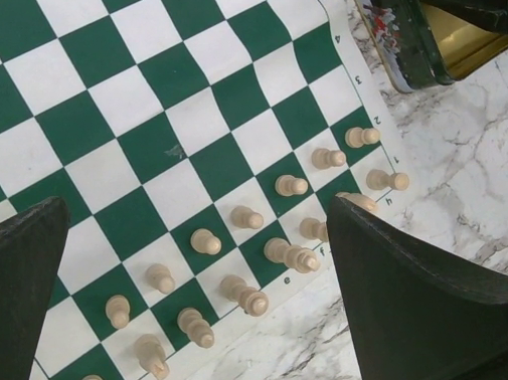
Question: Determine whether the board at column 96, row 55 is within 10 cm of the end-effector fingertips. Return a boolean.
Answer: False

